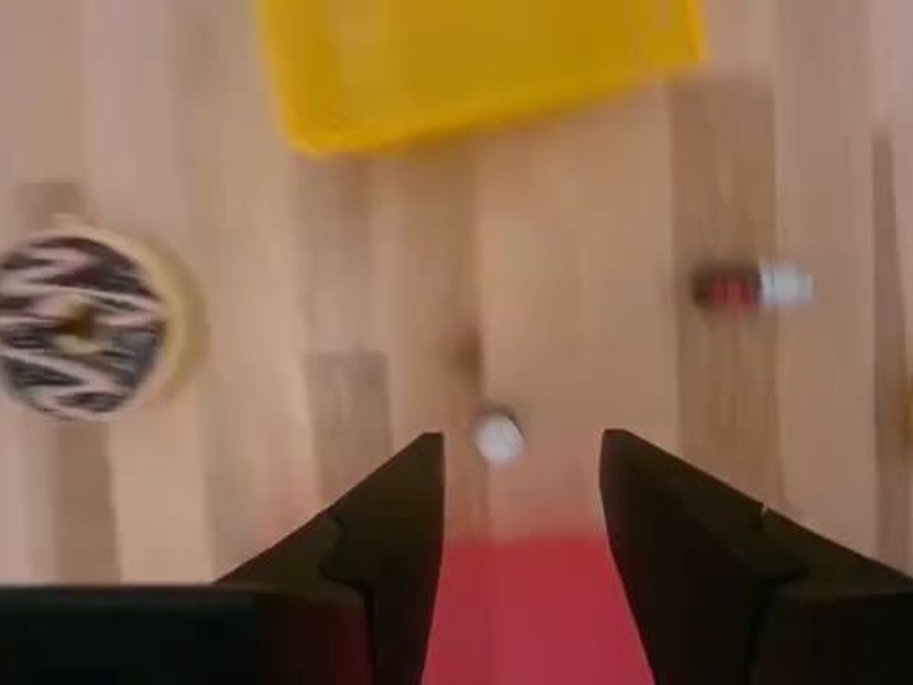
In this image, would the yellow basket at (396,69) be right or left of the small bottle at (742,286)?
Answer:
left
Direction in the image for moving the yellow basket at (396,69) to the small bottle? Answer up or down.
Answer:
down
